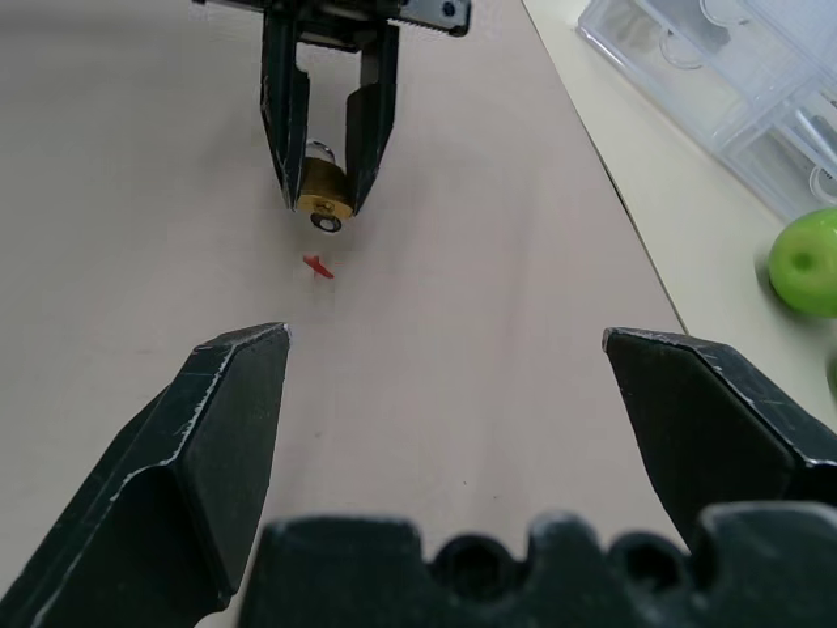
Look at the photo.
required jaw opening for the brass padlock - 2.0 centimetres.
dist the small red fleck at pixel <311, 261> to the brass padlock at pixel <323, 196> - 3.6 centimetres.
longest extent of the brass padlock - 2.8 centimetres.
